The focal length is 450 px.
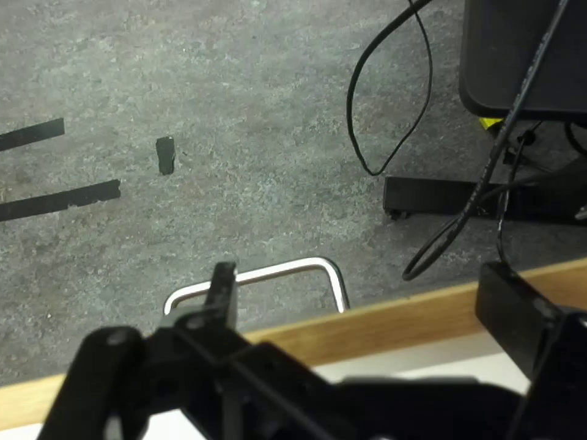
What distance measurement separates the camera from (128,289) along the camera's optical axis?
105.1cm

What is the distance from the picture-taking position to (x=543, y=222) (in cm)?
91.4

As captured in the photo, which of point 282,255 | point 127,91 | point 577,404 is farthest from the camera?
point 127,91

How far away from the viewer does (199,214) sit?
1.059 metres

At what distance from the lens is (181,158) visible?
1093 millimetres

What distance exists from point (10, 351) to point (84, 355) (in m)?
1.211

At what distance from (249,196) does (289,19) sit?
0.455 meters

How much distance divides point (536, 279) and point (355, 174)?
2.824 ft

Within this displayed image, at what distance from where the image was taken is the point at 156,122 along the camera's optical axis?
3.686 feet

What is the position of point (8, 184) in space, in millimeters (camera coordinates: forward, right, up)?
(1162, -762, 94)

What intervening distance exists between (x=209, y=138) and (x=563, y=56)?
0.919 metres

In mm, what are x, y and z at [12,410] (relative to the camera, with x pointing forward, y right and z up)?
(188, -122, -83)

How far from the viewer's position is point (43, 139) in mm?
1175

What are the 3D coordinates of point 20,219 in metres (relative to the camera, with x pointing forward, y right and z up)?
(1.135, -0.713, 0.001)

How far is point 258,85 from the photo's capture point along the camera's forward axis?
3.595 ft

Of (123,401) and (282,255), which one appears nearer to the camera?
(123,401)

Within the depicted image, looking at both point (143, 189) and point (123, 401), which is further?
point (143, 189)

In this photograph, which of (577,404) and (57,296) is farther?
(57,296)

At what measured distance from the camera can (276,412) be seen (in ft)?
0.268

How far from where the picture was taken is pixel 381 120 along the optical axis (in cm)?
103.0

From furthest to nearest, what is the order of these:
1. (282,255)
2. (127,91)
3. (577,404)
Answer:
(127,91), (282,255), (577,404)

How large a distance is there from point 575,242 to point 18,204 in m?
1.299

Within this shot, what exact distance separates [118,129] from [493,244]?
92.5 cm
